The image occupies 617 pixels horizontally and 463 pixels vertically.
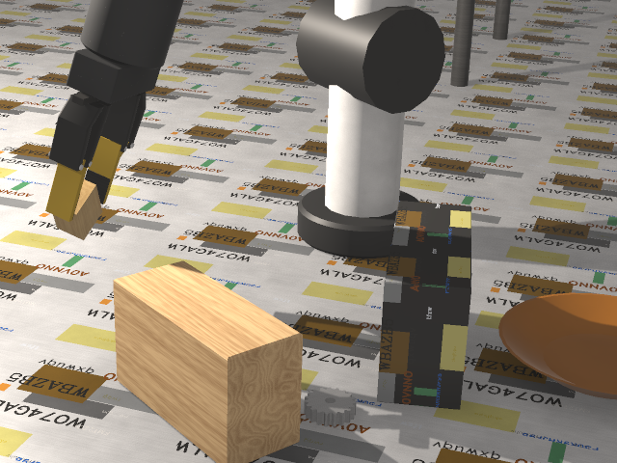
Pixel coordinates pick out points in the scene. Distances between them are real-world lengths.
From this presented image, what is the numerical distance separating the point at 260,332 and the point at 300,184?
559 millimetres

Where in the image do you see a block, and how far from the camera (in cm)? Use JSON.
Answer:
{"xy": [208, 362], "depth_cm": 74.5}

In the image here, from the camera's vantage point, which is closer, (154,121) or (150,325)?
(150,325)

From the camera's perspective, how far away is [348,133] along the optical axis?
42.80 inches

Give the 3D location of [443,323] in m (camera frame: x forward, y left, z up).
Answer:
(0.818, -0.101, -0.068)

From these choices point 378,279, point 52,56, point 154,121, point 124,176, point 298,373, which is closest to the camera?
point 298,373

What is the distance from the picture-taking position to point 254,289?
40.62 inches

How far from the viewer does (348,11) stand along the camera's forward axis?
3.442 ft

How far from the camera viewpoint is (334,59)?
1057mm

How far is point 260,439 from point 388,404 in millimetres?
124

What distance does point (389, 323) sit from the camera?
0.82 meters

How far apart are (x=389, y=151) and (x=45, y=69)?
2.818ft

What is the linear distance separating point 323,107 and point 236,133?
18.4 cm

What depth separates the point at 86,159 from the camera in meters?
0.90

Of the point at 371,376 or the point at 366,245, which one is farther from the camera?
the point at 366,245

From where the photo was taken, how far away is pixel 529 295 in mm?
1038

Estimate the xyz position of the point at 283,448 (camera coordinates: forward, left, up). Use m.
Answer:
(0.786, 0.018, -0.155)

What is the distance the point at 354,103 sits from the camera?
3.525 feet

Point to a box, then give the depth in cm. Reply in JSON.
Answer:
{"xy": [426, 306], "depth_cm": 81.5}
